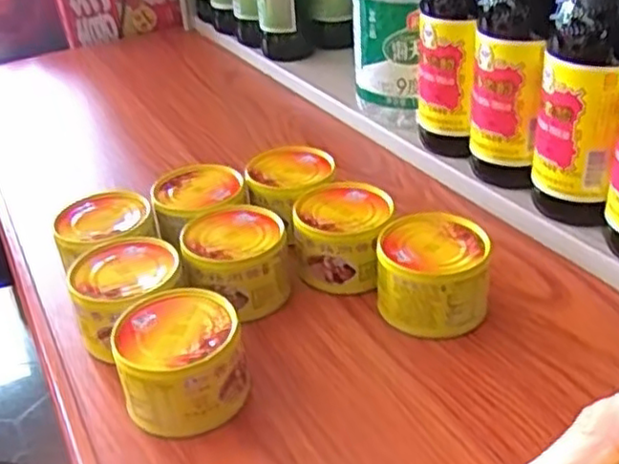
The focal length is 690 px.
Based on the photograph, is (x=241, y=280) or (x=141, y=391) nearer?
(x=141, y=391)

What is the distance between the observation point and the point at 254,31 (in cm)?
99.9

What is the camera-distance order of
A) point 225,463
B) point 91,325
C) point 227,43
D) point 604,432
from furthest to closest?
point 227,43 → point 91,325 → point 225,463 → point 604,432

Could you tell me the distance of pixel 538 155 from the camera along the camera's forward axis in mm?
514

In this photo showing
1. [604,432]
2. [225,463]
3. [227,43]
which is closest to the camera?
[604,432]

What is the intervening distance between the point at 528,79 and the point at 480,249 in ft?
0.47

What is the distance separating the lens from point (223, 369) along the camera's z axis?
375 mm

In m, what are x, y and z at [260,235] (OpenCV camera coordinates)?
(-0.033, 0.002, 0.467)

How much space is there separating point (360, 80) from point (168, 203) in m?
0.26

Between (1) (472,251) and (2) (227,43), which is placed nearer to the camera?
(1) (472,251)

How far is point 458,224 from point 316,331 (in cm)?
11.8

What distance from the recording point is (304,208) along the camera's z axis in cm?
50.2

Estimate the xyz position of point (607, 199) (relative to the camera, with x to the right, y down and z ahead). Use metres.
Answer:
(0.203, -0.022, 0.475)

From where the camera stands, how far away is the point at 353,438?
1.251 feet

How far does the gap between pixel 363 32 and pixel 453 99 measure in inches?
4.77

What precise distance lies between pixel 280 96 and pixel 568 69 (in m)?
0.47

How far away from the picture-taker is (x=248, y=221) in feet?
1.61

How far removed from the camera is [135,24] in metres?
1.24

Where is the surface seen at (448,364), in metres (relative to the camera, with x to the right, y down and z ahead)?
(0.085, 0.081, 0.424)

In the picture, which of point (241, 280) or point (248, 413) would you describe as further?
point (241, 280)

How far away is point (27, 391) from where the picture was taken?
1820mm

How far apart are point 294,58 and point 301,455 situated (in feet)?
2.23

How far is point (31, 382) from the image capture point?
72.90 inches
